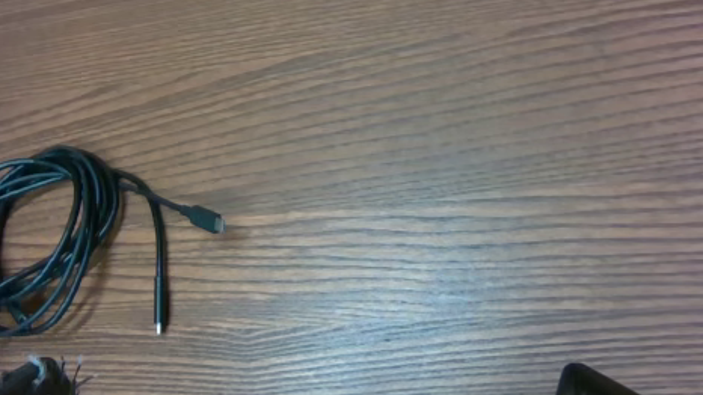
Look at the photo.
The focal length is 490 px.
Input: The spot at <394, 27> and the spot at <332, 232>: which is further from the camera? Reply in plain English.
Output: Farther: the spot at <394, 27>
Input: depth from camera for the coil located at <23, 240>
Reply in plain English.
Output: It's roughly 0.337 m from the lens.
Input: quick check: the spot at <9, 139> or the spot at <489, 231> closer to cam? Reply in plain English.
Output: The spot at <489, 231>, by the look of it.
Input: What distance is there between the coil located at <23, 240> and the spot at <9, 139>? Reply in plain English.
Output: Straight line: 0.092 m.
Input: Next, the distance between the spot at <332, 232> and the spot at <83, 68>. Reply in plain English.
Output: Somewhere around 0.255 m.
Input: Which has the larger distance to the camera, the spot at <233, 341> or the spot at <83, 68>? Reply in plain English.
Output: The spot at <83, 68> is farther.
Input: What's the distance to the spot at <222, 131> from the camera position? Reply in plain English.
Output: Depth: 0.346 m.
